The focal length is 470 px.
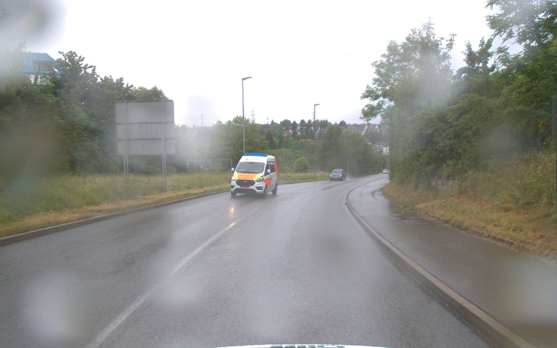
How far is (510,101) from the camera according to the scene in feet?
49.4

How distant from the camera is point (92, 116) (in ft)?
138

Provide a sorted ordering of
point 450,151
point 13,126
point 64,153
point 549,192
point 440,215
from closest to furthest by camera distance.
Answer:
1. point 549,192
2. point 440,215
3. point 450,151
4. point 13,126
5. point 64,153

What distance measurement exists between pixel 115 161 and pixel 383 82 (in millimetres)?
24528

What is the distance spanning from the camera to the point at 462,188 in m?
15.5

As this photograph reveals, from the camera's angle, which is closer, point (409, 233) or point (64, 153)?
point (409, 233)

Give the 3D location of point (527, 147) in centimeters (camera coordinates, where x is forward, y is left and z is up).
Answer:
(1546, -807, 74)

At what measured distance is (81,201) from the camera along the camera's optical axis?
14.9 m

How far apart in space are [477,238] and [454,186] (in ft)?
20.7

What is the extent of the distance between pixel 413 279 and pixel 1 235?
770cm

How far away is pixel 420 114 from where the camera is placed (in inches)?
807

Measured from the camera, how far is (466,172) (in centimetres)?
1666

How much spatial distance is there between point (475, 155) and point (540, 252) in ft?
27.0

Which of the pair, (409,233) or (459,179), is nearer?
(409,233)

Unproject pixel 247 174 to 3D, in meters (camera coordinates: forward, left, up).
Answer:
(26.22, 2.00, -0.18)

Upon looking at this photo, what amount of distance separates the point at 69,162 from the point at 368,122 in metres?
23.7

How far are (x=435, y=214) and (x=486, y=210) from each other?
9.63 ft

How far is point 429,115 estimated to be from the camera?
66.8 ft

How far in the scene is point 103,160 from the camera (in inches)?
1562

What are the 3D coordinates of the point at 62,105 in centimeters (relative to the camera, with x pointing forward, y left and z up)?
(3509, 1653, 472)

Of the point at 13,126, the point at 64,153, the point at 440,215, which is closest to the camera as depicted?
the point at 440,215

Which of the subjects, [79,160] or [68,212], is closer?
[68,212]

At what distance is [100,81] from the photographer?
48.7 meters
